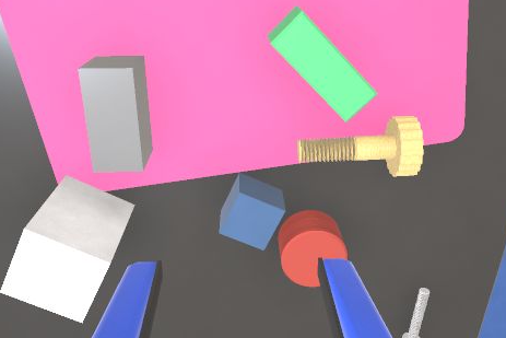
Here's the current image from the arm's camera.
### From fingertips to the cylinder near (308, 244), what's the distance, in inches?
Estimated at 8.9 in.

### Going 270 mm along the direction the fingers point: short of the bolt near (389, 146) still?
No

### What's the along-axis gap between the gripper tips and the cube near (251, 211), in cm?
18.9 cm along the approach axis.

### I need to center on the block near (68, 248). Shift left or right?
Pretty sure it's left.

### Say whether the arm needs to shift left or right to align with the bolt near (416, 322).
Right, as far as I can tell.

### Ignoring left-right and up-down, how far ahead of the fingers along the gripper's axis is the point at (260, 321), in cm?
I'd say 22.0 cm.

